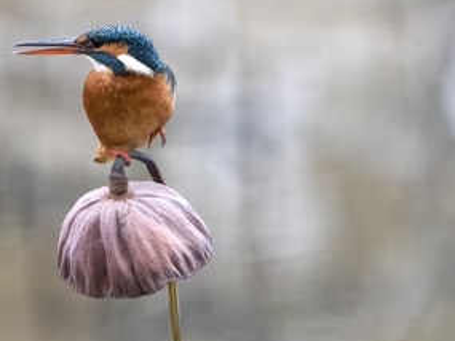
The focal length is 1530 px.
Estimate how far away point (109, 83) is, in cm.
79.5
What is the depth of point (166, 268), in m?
0.804
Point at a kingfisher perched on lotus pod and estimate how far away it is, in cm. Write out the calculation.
Position in the image: (118, 86)
Endpoints: (83, 34), (163, 144)
Apparent size = √((163 - 83)² + (144 - 34)²) = 136 px
True size ≈ 7.1 cm
Depth = focal length × true size / apparent size = 1530 × 7.1 / 136 = 79.9 cm
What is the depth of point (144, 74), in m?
0.798
